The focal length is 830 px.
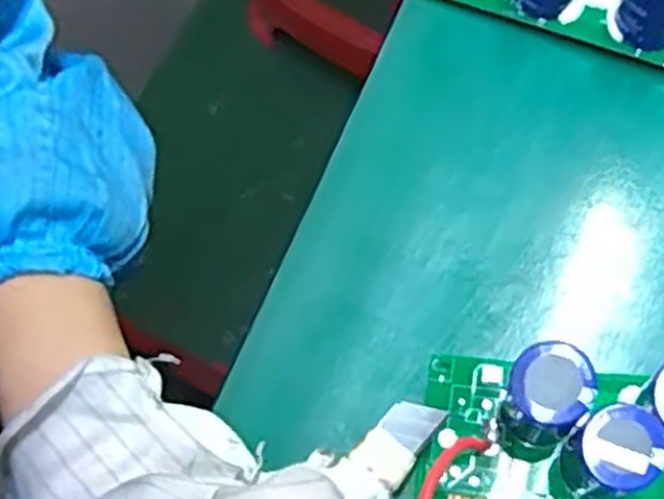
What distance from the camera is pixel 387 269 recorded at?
35.3 cm

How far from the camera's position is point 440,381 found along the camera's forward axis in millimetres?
326

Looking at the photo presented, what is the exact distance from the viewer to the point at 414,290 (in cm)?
34.7

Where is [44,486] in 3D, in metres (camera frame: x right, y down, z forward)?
(-0.100, 0.085, 0.308)

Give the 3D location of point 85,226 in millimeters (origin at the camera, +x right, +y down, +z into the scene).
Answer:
(-97, -8, 363)

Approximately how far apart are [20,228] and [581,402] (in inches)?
8.90

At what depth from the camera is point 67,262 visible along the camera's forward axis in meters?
0.36

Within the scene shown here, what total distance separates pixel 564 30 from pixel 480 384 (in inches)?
6.67

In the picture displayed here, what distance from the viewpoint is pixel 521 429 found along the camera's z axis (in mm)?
311

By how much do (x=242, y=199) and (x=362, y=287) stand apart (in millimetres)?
884

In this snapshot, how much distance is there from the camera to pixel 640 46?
1.206 ft

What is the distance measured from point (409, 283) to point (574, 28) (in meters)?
0.14

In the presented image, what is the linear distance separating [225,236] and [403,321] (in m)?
0.88

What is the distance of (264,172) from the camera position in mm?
1226

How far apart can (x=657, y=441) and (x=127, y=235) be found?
0.771 feet

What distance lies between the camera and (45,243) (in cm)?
35.7

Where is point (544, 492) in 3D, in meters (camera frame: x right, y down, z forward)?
(0.081, 0.093, 0.303)

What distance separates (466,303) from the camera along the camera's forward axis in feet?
1.13
